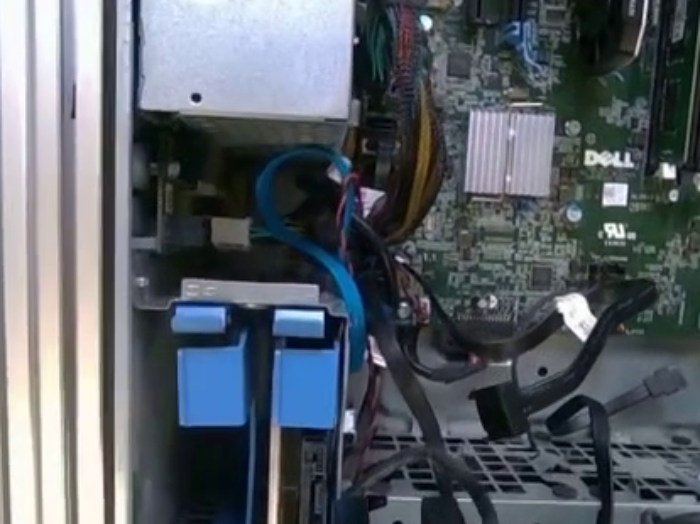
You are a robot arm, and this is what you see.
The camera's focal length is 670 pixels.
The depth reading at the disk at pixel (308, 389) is 22cm.
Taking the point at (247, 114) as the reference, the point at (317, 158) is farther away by 7cm.
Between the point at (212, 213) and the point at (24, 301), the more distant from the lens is the point at (24, 301).
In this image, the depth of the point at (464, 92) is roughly 35cm.
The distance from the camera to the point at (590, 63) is 31cm.
